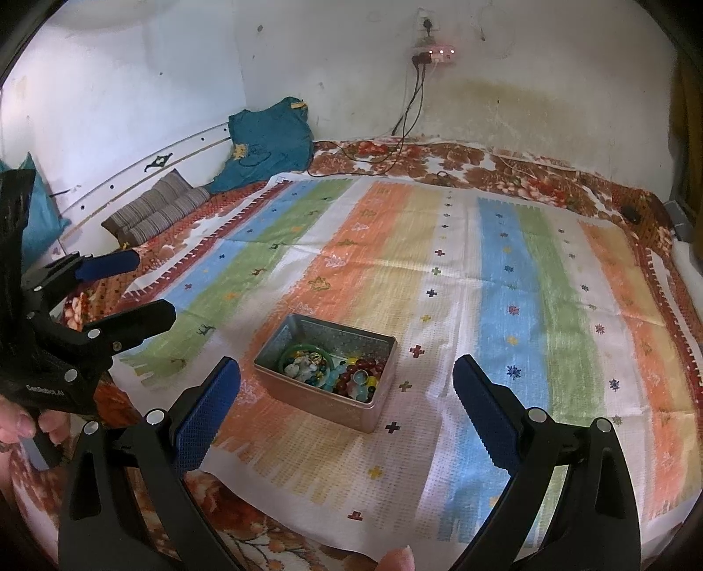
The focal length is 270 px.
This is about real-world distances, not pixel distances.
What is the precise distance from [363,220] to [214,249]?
376 mm

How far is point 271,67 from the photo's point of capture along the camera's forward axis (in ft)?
3.209

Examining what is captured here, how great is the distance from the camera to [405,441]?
9.94 inches

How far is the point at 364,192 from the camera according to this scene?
0.746 m

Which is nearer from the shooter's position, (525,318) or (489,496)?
(489,496)

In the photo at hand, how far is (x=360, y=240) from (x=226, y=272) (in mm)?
292

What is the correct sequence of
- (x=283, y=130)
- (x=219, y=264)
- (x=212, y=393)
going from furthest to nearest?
(x=283, y=130) > (x=219, y=264) > (x=212, y=393)

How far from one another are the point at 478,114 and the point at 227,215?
3.227ft

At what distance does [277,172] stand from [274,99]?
0.548 metres

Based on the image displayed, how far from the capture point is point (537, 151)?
775 mm

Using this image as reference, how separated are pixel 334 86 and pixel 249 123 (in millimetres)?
445

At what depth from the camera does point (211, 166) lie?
1044 mm

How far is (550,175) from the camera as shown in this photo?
713 millimetres

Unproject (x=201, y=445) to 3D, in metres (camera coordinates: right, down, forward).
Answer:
(-0.051, 0.053, 0.070)

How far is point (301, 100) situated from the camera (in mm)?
1057

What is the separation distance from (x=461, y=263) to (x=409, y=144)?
0.742m

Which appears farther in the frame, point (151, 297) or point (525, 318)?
point (151, 297)

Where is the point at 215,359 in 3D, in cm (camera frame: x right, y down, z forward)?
(-19.9, 10.6, 35.3)

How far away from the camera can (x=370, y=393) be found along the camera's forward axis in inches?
12.11

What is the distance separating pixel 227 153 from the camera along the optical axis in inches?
43.59

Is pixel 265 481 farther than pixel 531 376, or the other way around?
pixel 531 376

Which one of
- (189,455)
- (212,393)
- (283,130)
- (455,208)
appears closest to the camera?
(189,455)

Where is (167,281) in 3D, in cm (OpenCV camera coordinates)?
(-42.2, -1.4, 51.8)
